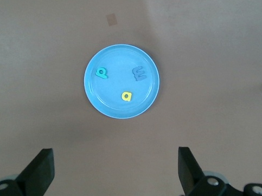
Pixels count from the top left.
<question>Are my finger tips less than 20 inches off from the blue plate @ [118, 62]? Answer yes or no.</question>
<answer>yes</answer>
